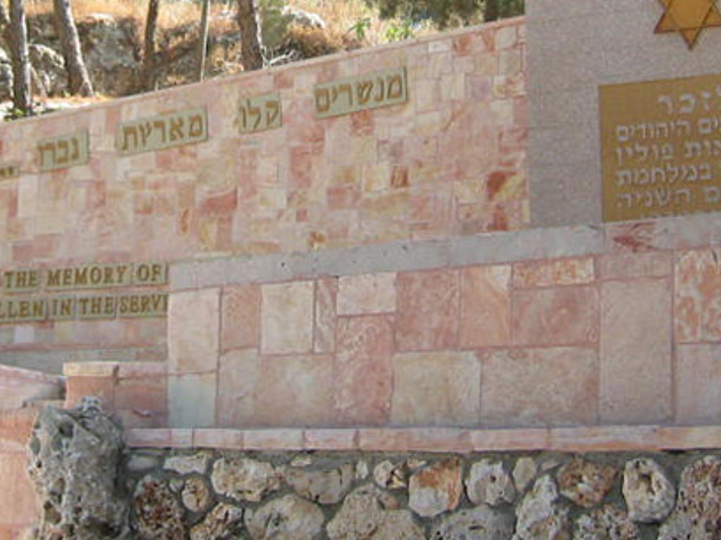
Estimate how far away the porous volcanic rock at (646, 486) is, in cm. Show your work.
Endpoints: (649, 457), (649, 524)
True size ≈ 20.8 cm
Size in pixels = 524 - 457 = 67 px
Focal length ≈ 1640 px
Depth = focal length × true size / size in pixels = 1640 × 20.8 / 67 = 509.1 cm
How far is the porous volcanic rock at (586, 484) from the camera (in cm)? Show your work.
Endpoints: (554, 480), (617, 480)
True size ≈ 20.1 cm
Size in pixels = 617 - 554 = 63 px
Depth = focal length × true size / size in pixels = 1640 × 20.1 / 63 = 523.2 cm
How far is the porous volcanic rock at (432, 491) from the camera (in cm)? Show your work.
Endpoints: (436, 459), (436, 517)
True size ≈ 19.6 cm
Size in pixels = 517 - 459 = 58 px
Depth = focal length × true size / size in pixels = 1640 × 19.6 / 58 = 554.2 cm
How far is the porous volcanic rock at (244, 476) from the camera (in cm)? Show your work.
Endpoints: (210, 474), (279, 482)
True size ≈ 25.7 cm
Size in pixels = √((279 - 210)² + (482 - 474)²) = 69 px
Depth = focal length × true size / size in pixels = 1640 × 25.7 / 69 = 610.8 cm
